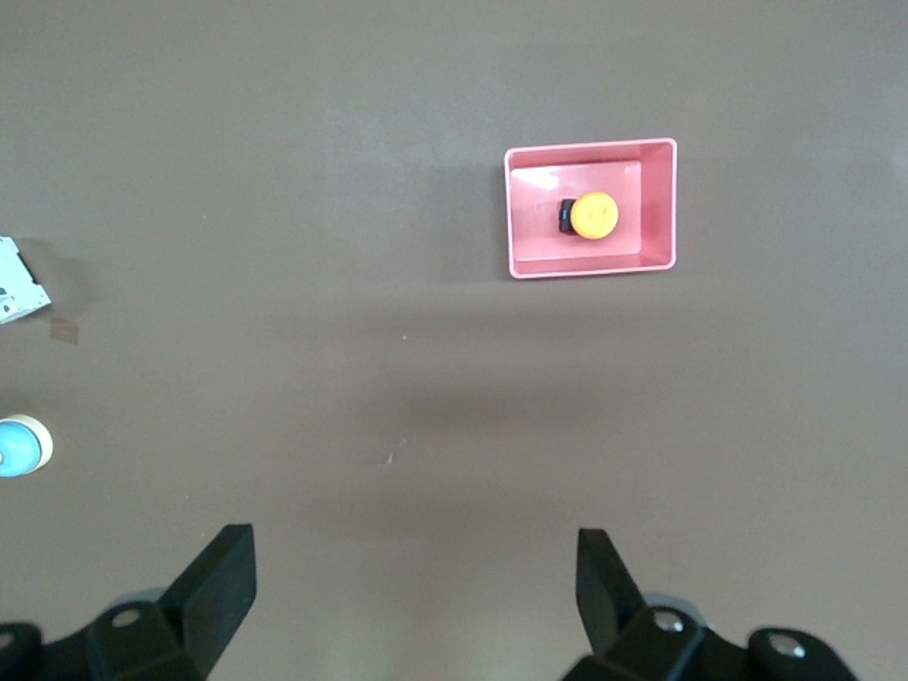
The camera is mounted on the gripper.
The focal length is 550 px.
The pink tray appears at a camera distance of 527 mm.
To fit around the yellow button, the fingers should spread 40 mm.
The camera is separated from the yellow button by 458 mm.
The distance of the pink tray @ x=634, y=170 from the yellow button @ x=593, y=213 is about 106 mm.
